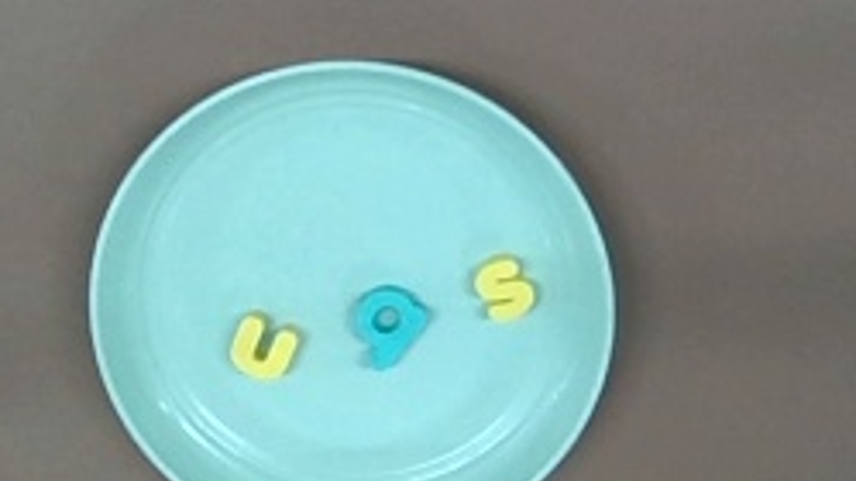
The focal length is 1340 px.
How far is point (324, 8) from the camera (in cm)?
49.7
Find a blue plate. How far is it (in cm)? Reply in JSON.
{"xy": [352, 307], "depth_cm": 52.7}
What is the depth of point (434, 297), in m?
0.525
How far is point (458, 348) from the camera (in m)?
0.531
